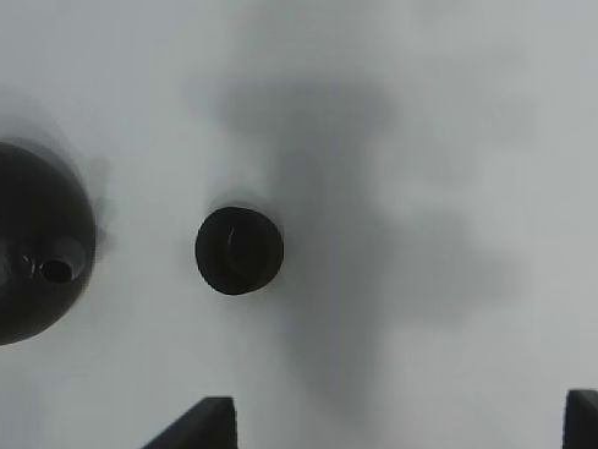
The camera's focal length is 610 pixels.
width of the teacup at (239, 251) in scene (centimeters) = 4.4
